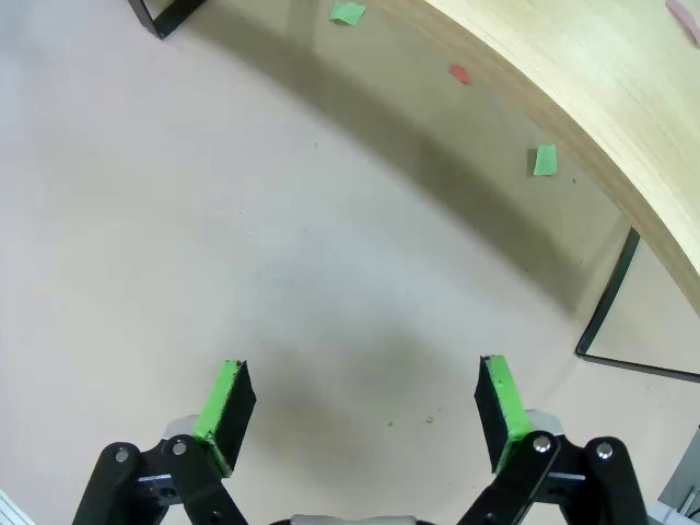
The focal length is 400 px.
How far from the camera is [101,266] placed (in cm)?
22.8

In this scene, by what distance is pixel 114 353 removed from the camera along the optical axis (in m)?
0.23

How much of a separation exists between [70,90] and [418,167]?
0.28 m

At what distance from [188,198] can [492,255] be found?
0.20 meters

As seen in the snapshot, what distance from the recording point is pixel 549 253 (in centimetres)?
25.9

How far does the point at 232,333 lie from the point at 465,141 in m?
0.20

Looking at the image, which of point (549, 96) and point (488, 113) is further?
point (488, 113)

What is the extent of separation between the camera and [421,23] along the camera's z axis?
0.363ft

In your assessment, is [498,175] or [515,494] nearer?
[515,494]

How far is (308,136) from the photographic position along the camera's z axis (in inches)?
9.71

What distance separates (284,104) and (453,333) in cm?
18.8

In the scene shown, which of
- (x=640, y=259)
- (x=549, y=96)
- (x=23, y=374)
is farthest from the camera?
(x=640, y=259)

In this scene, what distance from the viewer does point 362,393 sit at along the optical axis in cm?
24.0

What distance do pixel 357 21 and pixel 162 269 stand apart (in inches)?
8.89

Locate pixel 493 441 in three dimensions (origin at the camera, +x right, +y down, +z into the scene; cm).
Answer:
(4.3, 5.1, 10.5)

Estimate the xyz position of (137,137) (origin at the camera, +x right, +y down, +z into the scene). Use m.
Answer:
(-0.147, -0.092, 0.235)

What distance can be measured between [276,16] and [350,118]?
0.344 ft

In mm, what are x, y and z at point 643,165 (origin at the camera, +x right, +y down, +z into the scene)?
(96, -34, 100)

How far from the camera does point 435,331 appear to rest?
24.7 centimetres

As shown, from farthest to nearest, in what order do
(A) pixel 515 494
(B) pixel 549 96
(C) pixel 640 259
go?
1. (C) pixel 640 259
2. (B) pixel 549 96
3. (A) pixel 515 494

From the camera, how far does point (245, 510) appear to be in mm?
228

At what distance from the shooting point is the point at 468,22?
95 millimetres
